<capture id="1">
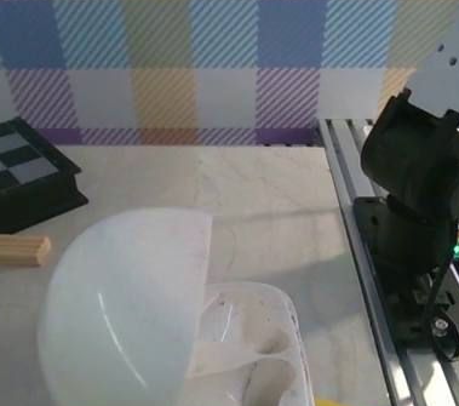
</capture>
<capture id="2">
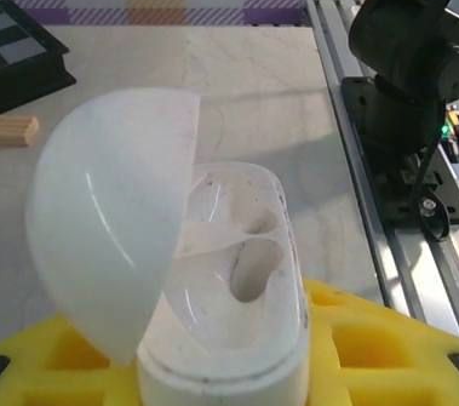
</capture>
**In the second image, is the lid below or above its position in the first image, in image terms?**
above

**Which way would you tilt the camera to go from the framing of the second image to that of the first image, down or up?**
up

